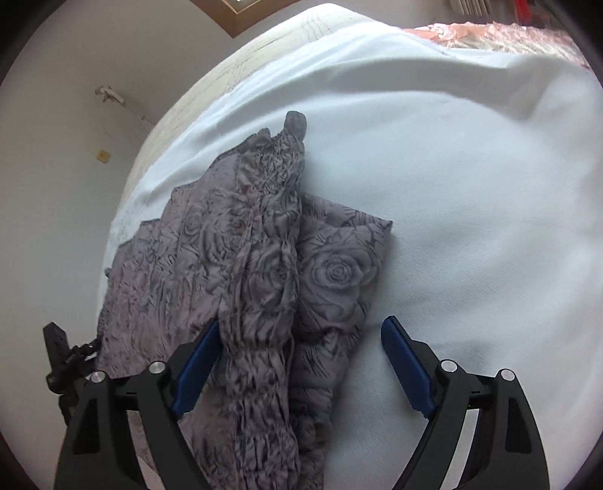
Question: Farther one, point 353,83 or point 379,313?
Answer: point 353,83

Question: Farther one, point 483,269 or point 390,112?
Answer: point 390,112

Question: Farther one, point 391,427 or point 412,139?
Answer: point 412,139

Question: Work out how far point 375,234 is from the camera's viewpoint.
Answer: approximately 11.5 cm

